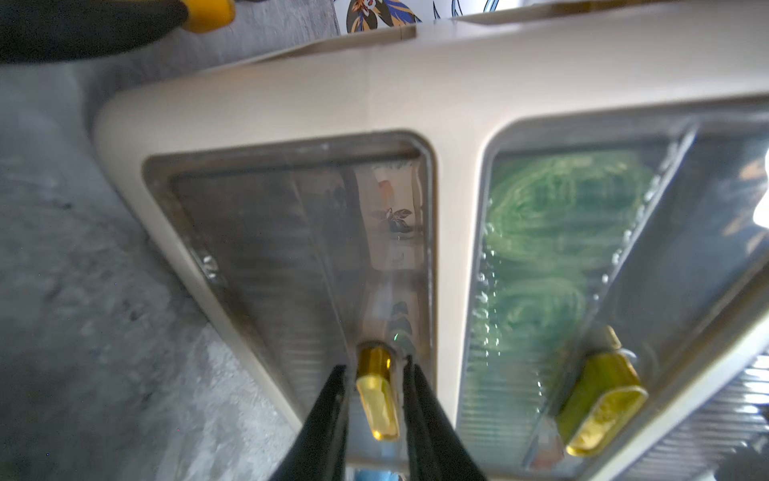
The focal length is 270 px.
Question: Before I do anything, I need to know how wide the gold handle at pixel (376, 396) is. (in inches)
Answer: About 0.4 inches

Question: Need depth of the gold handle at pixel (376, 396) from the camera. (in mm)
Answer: About 88 millimeters

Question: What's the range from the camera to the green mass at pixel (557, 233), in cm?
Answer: About 6.5 centimeters

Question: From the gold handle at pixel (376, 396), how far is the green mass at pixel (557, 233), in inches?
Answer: About 2.8 inches

